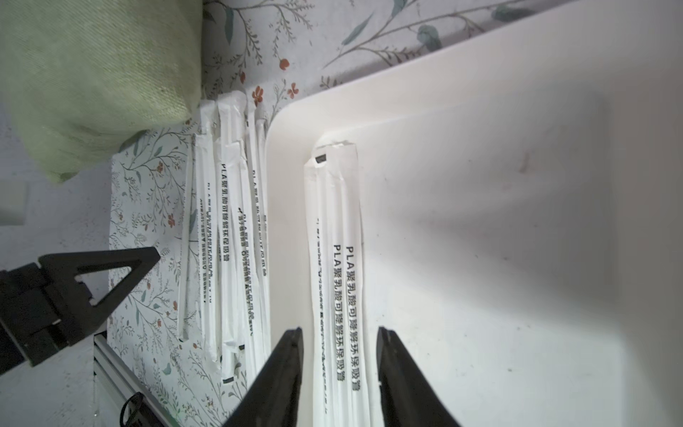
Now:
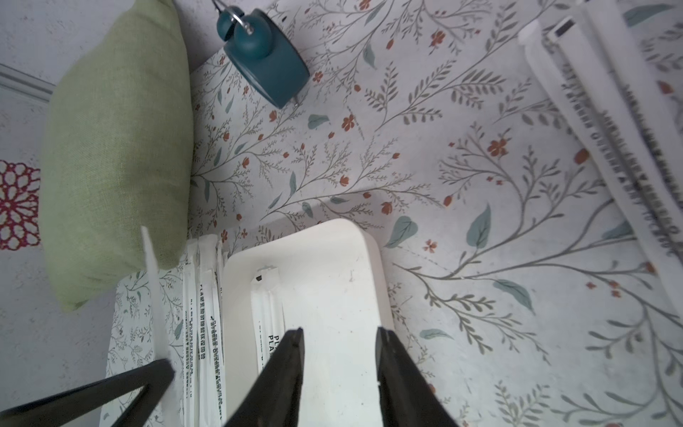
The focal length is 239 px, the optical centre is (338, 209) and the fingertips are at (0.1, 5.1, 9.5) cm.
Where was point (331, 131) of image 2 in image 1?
out of view
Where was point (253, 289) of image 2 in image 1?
[308, 174]
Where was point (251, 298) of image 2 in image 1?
[304, 187]
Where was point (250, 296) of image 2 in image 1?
[303, 184]
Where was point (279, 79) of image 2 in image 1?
out of view
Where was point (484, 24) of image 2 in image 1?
out of view
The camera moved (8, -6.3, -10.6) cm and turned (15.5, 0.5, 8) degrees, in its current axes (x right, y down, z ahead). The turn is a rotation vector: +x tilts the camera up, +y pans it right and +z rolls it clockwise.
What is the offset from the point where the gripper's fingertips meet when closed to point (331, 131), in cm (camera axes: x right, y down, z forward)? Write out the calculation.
Same point in image 1: out of view, so can't triangulate
Estimated depth ≈ 27.5 cm
Right of the camera ≈ -0.9 cm
Down from the camera ≈ -8.4 cm
Offset = (right, down, depth) − fingertips = (-0.9, -8.4, 27.5) − (0.1, 5.1, 9.5) = (-1.0, -13.5, 18.0) cm
Between the fingers? no
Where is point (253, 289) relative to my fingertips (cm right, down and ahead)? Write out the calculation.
Same point in image 1: (308, 174)
Lens distortion: small
Corrected for the turn = (308, 174) rotated by (-15.5, -0.5, -8) degrees = (306, 244)
Disparity in x = 306 − 253 = 53 px
Pixels from centre = 306 − 338 = -32 px
Depth = (focal length × move right − pixels from centre × move ahead) / disparity = (239 × 8 − (-32) × (-10.6)) / 53 = (1912 − 339.2) / 53 = 1572.8 / 53 = 29.7 cm
Right of the camera ≈ -10.6 cm
Down from the camera ≈ 9.2 cm
Offset = (right, down, depth) − fingertips = (-10.6, 9.2, 29.7) − (0.1, 5.1, 9.5) = (-10.7, 4.1, 20.2) cm
Between the fingers? no
